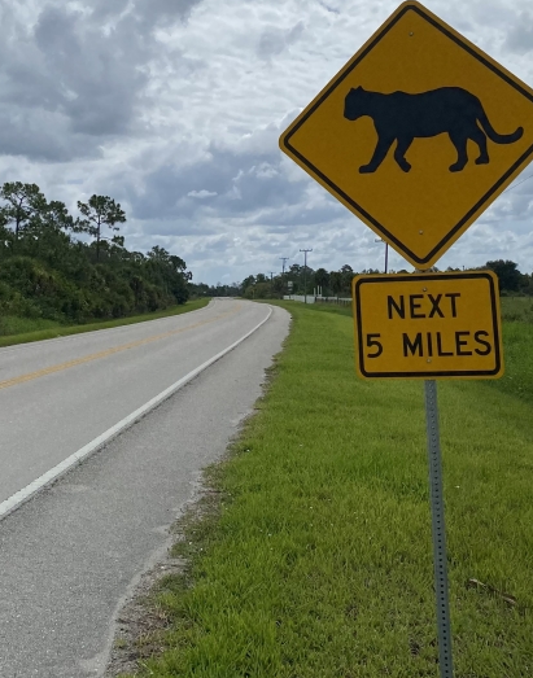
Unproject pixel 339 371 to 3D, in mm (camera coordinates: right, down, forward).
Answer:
(1486, 664, 14707)

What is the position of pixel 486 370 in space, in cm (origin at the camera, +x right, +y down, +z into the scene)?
(85, 12, 276)

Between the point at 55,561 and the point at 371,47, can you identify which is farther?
the point at 55,561

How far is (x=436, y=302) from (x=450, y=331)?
123mm

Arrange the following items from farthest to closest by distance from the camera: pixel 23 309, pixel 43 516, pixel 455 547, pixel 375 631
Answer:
pixel 23 309
pixel 43 516
pixel 455 547
pixel 375 631

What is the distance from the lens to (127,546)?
4.86 m

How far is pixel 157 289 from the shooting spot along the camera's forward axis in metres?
73.2

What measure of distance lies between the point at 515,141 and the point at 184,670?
260 cm

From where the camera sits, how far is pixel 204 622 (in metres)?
3.55

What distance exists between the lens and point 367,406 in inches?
405

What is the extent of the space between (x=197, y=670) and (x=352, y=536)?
178cm

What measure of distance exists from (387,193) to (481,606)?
224 centimetres

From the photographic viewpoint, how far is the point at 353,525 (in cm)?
487

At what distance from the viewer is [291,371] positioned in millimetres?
14630

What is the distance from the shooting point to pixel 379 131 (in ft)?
9.59

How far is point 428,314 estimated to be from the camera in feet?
9.15

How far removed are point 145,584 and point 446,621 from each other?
2.03 metres

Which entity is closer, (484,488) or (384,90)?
(384,90)

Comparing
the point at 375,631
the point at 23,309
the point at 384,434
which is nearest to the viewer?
the point at 375,631

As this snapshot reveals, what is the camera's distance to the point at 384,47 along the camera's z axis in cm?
294

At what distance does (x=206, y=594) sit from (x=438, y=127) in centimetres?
262

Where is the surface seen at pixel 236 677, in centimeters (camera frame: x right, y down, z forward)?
(-13, 144, 307)

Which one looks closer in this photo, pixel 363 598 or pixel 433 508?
pixel 433 508
